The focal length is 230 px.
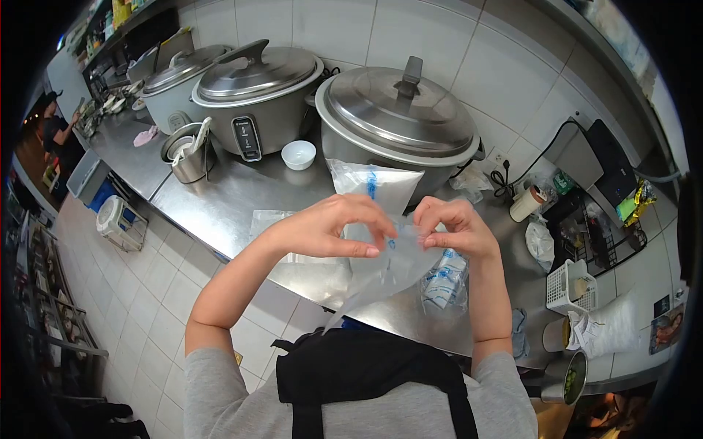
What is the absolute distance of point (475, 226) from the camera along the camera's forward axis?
0.24 metres

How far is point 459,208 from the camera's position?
0.801 feet

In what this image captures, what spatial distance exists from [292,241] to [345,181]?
0.14 meters

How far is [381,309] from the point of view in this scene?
52.2 centimetres

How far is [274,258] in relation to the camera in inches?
9.80

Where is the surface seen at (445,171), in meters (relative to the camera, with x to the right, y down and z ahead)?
(0.250, -0.152, 0.553)

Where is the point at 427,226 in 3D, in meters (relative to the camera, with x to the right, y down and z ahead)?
(0.087, -0.003, 0.252)

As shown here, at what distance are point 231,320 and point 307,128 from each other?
1.976 feet

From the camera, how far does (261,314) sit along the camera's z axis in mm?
1205

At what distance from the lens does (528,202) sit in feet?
2.01

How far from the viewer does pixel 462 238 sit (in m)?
0.25

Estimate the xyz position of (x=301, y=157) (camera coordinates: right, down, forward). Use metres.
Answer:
(-0.158, -0.220, 0.667)

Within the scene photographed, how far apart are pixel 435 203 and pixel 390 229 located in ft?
0.25

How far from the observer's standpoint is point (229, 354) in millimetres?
220

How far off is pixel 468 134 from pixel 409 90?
17.6 centimetres

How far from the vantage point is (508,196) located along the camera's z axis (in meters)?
0.72

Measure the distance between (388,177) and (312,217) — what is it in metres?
0.14
